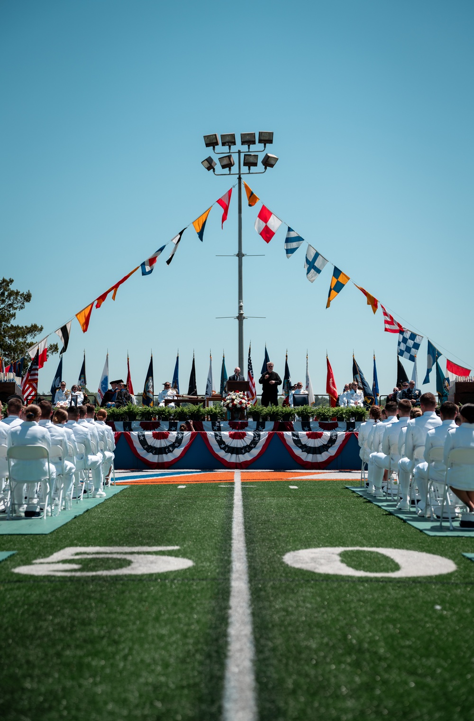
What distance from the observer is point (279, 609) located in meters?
4.40

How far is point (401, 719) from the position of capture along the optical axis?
9.14 feet

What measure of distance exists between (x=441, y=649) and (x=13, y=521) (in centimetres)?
624

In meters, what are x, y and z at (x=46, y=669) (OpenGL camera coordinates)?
(-0.96, -1.56, -3.33)

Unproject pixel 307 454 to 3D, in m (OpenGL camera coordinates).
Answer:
(1.93, -2.57, -17.95)

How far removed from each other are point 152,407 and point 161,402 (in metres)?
3.79

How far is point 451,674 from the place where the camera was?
3299 millimetres

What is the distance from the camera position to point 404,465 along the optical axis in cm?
1009

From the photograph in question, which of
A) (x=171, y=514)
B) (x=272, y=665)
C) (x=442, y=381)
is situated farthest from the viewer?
(x=442, y=381)

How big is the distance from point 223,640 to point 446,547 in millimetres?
3718

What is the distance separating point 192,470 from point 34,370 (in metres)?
7.28

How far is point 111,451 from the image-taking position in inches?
537

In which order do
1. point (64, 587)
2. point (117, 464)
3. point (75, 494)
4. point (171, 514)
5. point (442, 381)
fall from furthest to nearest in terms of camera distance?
point (442, 381)
point (117, 464)
point (75, 494)
point (171, 514)
point (64, 587)

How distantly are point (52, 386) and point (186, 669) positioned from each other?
29.7 m

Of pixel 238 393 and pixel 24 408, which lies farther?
pixel 238 393

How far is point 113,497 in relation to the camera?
11625 mm

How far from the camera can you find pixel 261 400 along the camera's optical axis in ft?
69.7

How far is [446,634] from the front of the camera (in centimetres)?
392

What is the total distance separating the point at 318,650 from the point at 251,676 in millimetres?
533

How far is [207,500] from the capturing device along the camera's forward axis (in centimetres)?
1082

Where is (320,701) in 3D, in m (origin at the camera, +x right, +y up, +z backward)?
(0.38, -1.53, -2.95)

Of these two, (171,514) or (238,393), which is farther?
(238,393)

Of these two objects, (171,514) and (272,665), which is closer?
(272,665)
